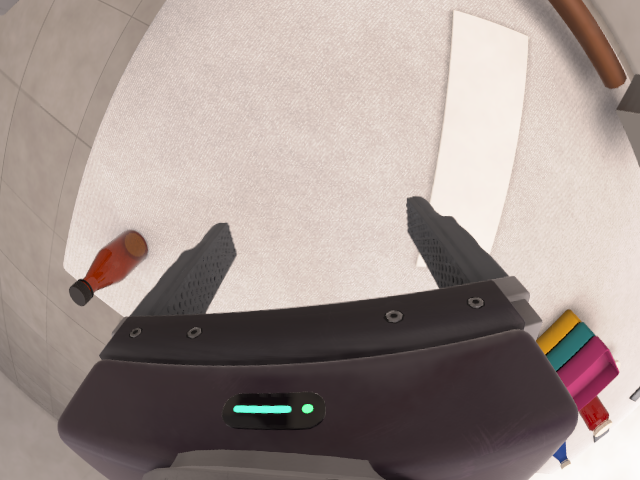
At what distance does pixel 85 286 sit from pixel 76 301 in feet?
0.087

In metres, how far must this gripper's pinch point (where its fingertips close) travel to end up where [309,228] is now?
0.221

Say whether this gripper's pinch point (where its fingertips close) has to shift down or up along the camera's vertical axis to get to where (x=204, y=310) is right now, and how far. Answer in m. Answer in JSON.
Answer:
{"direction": "down", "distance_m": 0.042}

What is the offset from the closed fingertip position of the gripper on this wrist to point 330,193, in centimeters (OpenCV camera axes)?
(1.5, -5.2, 20.0)

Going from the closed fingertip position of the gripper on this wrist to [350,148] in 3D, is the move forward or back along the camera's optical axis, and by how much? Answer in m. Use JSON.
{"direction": "forward", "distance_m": 0.176}

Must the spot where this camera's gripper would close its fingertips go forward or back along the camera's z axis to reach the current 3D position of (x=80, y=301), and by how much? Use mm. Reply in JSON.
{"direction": "forward", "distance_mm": 102}

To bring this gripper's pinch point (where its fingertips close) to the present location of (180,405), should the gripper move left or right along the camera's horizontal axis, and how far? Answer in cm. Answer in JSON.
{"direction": "left", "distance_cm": 2.6}

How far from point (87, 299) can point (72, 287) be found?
25 mm

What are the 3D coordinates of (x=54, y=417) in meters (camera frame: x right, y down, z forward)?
(-3.378, 2.258, 2.307)

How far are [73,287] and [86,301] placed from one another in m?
0.024

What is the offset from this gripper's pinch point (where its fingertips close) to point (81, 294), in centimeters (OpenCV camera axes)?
(-28.7, 7.4, 9.7)

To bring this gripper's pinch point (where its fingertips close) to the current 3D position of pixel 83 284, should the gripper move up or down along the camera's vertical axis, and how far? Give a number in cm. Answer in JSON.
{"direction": "down", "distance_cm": 6.3}

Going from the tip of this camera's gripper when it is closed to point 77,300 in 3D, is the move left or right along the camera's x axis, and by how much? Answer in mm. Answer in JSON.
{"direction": "left", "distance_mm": 300}

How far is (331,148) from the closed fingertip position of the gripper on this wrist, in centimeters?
20.6

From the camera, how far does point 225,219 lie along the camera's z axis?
1.322 feet

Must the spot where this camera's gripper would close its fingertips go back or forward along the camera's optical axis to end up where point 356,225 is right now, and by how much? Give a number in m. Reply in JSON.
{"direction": "forward", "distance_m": 0.217}

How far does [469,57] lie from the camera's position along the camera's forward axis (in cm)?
30.1

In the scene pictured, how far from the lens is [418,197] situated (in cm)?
17.1

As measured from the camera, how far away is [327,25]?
0.298 meters

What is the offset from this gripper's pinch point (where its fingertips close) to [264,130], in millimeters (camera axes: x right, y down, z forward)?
(-67, -127, 168)
